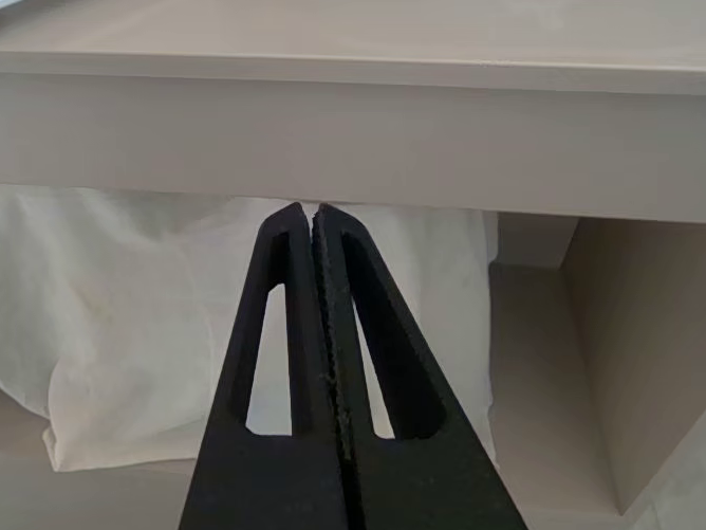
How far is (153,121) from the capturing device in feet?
1.300

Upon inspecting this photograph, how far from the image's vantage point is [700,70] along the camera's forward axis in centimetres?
37.3

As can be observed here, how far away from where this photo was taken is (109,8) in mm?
393

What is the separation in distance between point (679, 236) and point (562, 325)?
9.84 inches

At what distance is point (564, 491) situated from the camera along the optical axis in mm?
769

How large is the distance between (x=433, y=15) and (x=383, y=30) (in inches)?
1.35

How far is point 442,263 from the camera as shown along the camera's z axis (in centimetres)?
64.1

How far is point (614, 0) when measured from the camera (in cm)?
42.3

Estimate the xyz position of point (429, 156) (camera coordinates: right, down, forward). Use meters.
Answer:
(0.043, -0.064, 0.416)

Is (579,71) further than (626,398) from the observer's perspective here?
No

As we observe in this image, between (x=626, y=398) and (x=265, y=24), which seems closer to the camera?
(x=265, y=24)

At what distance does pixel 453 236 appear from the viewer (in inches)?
25.10

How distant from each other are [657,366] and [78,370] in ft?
1.929

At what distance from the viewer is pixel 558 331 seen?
2.978 feet

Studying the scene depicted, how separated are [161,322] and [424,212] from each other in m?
0.278

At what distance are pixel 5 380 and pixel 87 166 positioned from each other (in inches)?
16.16

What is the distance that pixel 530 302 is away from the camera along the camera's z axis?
3.069ft

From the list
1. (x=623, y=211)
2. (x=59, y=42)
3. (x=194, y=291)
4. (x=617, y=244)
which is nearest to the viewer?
(x=59, y=42)

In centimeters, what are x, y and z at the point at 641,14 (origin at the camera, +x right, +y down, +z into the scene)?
(16.0, -14.2, 41.3)

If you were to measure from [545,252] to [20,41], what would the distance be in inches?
29.65

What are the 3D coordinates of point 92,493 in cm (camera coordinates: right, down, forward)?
(-31.1, 27.2, 77.9)

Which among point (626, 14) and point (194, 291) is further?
point (194, 291)

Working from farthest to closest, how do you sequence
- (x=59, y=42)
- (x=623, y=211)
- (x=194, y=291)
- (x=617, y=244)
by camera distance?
(x=617, y=244), (x=194, y=291), (x=623, y=211), (x=59, y=42)
